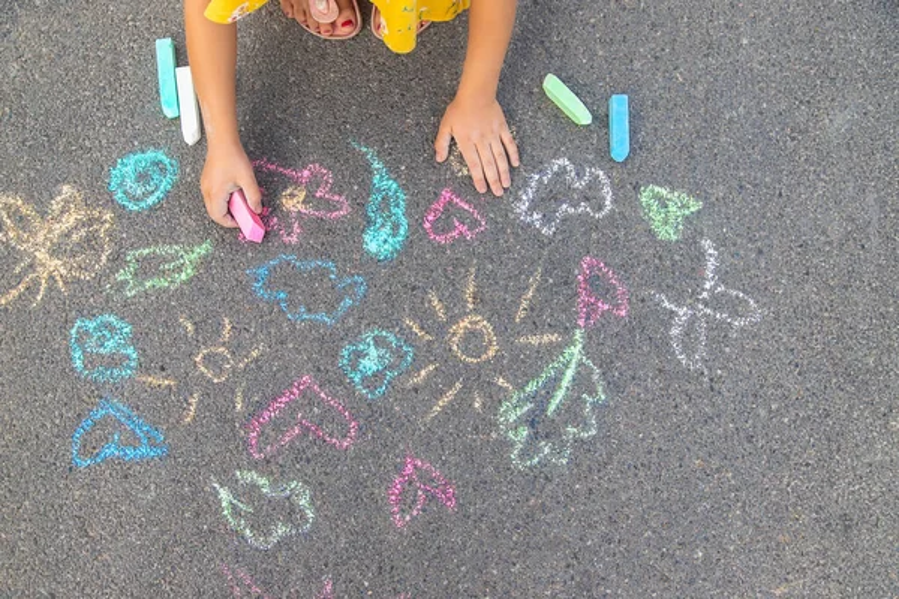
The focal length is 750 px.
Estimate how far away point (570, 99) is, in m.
2.117
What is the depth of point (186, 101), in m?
2.139
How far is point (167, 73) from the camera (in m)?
2.158
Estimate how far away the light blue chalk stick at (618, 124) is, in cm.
211.1
